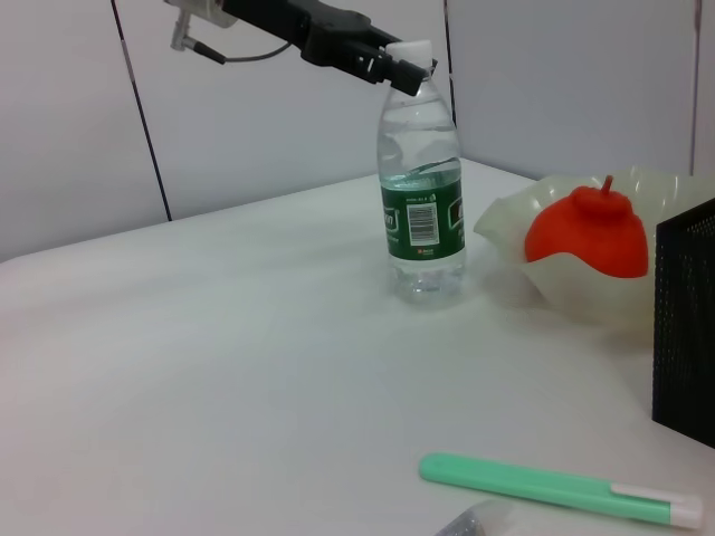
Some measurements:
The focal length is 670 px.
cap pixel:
(410, 49)
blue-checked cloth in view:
NO
